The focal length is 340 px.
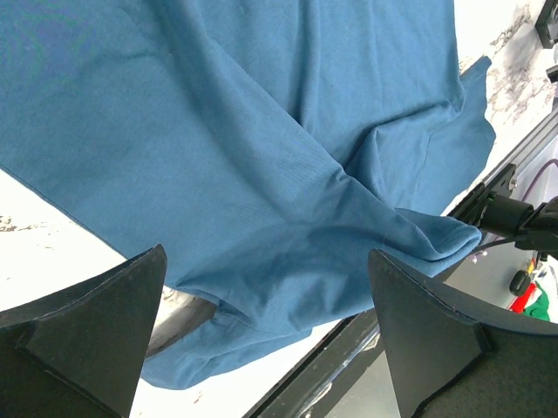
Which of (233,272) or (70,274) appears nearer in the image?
(70,274)

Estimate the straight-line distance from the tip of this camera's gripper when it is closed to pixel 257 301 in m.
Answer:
0.095

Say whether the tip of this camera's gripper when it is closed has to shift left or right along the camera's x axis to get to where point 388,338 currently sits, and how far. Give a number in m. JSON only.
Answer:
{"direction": "right", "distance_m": 0.045}

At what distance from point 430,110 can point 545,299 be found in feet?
3.523

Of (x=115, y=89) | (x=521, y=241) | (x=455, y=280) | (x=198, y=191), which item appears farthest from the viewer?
(x=455, y=280)

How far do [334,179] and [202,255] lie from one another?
117mm

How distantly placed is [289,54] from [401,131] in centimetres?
14.7

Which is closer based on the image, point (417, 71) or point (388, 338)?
point (388, 338)

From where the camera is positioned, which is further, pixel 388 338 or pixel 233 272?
pixel 233 272

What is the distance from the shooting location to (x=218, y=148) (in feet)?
0.733

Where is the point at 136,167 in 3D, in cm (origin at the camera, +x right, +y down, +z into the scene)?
(-8.5, -2.7, 19.8)

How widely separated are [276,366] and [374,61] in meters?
0.312

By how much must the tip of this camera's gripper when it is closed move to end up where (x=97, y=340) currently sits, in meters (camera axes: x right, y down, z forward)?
(-0.044, 0.016, -0.056)

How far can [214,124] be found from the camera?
0.698 feet

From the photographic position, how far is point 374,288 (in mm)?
139

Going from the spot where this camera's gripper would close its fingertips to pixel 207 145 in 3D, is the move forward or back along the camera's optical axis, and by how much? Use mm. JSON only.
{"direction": "forward", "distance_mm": 70}

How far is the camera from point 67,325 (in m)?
0.081

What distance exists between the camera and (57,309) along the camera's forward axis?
8.2cm

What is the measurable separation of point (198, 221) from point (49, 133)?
0.100 m

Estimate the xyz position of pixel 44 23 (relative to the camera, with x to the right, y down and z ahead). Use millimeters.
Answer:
(-107, -85, 152)

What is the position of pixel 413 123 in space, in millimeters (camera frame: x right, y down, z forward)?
(129, -88, 334)

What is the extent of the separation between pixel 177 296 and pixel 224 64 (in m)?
0.163

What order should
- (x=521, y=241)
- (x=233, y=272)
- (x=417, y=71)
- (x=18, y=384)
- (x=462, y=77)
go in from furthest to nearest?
(x=521, y=241)
(x=462, y=77)
(x=417, y=71)
(x=233, y=272)
(x=18, y=384)

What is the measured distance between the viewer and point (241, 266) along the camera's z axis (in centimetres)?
25.8

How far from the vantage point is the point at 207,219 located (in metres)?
0.239

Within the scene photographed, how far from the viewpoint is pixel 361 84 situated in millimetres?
289

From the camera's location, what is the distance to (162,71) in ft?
0.615
